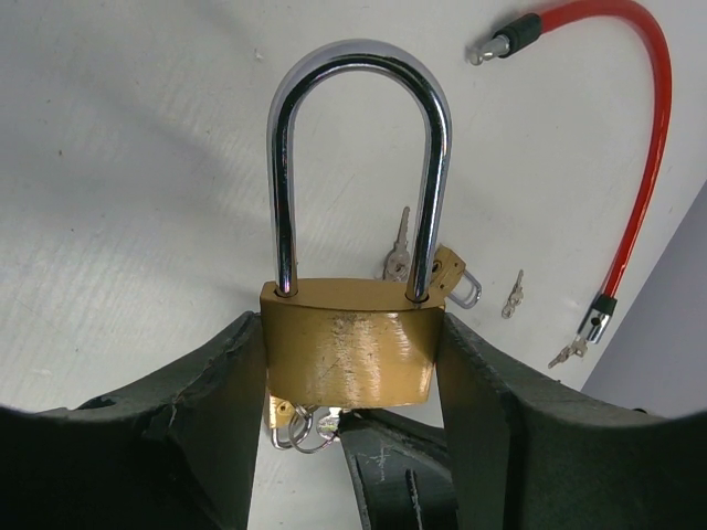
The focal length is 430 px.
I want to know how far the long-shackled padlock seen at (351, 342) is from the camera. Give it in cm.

Approx. 13 cm.

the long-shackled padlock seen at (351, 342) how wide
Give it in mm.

Approx. 44 mm.

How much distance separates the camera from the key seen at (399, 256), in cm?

Approx. 27 cm.

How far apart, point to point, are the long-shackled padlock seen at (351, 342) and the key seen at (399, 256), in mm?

Approx. 148 mm.

